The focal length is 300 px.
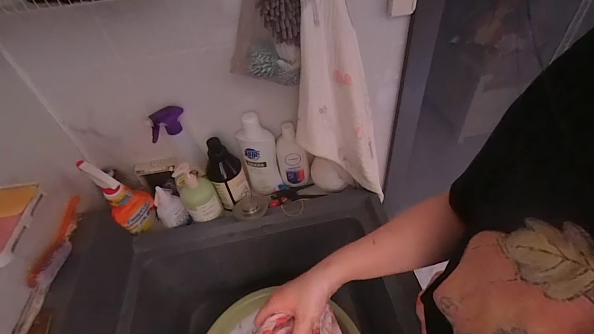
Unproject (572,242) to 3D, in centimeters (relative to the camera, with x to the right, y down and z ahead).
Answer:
(20.2, 5.5, 22.2)

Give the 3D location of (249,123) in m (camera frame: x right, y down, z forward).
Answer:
(-0.103, -0.095, 0.658)

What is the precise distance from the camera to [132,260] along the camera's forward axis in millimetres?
662

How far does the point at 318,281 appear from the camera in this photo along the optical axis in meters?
0.409

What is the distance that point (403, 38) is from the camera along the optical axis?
2.003ft

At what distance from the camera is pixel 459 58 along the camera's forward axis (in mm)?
1650

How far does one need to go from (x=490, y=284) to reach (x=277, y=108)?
51.9 centimetres

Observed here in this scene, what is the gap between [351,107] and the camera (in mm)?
607

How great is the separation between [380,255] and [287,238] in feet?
1.072

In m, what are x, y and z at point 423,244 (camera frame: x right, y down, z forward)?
(0.177, 0.109, 0.425)

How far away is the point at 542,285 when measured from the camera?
23.1 centimetres

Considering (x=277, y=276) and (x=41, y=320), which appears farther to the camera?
(x=277, y=276)

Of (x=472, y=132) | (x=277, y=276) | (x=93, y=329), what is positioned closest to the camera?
(x=93, y=329)

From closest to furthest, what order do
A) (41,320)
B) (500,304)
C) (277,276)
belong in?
(500,304)
(41,320)
(277,276)

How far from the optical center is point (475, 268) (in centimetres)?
28.7

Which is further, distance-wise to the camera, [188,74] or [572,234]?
[188,74]

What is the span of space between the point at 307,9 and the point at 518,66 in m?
1.614

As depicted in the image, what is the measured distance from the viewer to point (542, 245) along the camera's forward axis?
0.236m

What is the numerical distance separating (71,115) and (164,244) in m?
0.329

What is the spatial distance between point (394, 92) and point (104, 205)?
27.43 inches

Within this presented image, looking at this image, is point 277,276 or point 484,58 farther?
point 484,58

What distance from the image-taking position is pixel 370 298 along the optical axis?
0.612 m

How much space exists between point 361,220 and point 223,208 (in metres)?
0.347
